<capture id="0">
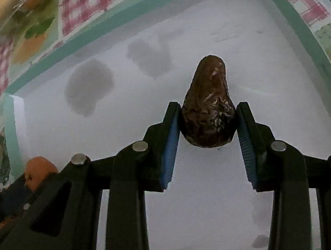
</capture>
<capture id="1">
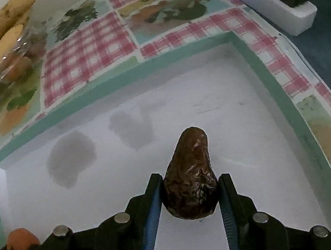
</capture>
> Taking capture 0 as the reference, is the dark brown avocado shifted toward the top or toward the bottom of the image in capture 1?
toward the bottom
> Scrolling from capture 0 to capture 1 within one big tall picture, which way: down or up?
up
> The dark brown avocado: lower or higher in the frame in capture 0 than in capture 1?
higher
